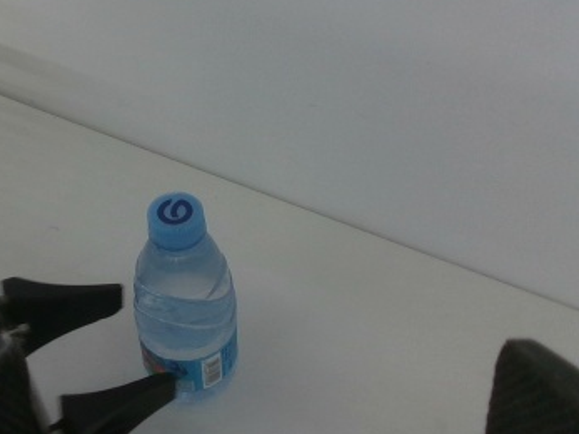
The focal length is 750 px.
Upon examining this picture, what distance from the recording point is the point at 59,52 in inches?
25.24

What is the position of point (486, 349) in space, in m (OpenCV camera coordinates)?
(0.139, 0.094, 0.559)

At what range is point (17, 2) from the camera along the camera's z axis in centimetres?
61.8

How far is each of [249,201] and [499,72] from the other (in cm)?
24.4

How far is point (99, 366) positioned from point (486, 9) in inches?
13.53

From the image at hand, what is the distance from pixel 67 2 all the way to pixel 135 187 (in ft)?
0.541

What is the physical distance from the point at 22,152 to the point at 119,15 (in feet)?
0.572

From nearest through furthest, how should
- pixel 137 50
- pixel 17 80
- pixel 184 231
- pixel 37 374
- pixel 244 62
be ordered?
pixel 184 231 < pixel 37 374 < pixel 244 62 < pixel 137 50 < pixel 17 80

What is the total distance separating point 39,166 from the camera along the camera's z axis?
661 millimetres

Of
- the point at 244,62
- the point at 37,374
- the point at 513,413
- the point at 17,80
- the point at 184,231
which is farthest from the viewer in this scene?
the point at 17,80

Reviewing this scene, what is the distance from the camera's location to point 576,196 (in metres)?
0.521

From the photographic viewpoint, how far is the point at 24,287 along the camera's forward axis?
1.447 feet

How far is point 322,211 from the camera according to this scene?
0.638 m

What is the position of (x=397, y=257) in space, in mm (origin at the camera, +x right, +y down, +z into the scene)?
(85, 32, 613)

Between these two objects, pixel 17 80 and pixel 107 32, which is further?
pixel 17 80

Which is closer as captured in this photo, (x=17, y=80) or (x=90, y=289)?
(x=90, y=289)

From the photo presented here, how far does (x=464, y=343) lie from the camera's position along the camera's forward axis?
22.14 inches

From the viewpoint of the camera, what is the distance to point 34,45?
650 millimetres

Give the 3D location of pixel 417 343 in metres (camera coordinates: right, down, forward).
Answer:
(0.092, 0.091, 0.560)

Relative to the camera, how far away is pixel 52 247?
23.45 inches

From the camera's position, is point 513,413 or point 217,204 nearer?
point 513,413

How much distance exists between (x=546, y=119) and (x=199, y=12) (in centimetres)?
24.6

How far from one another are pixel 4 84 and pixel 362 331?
0.419m
